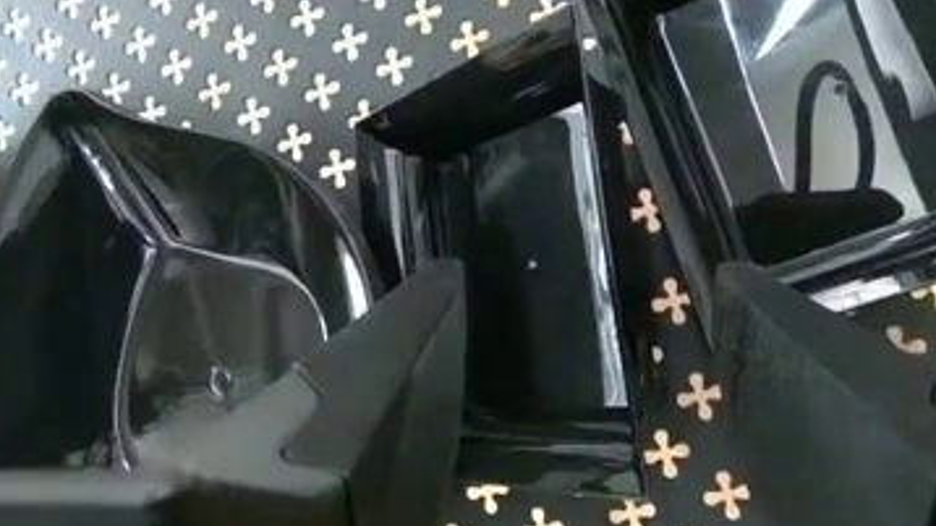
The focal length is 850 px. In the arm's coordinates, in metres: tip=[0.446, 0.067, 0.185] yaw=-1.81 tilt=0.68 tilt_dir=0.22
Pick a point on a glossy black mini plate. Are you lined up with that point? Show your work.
Glossy black mini plate: pixel (890, 124)
Going straight down, the gripper lands at: (661, 325)
Offset right in the image ≈ 0.038 m
Offset up in the image ≈ 0.029 m
Image right, in the arm's axes = (cos(yaw), sin(yaw)) = (cos(-1.81), sin(-1.81)) = (-0.237, -0.972)
Image up, in the arm's axes = (-sin(yaw), cos(yaw)) = (0.972, -0.237)
Move = offset right * image right + offset up * image up = 0.038 * (-0.237, -0.972) + 0.029 * (0.972, -0.237) = (0.019, -0.044) m
Goal = tip + move = (0.446, 0.067) + (0.019, -0.044) = (0.465, 0.023) m
Distance to move = sqrt(0.019^2 + (-0.044)^2) = 0.048 m
Lined up (within 0.02 m)? 0.048 >= 0.02, so no
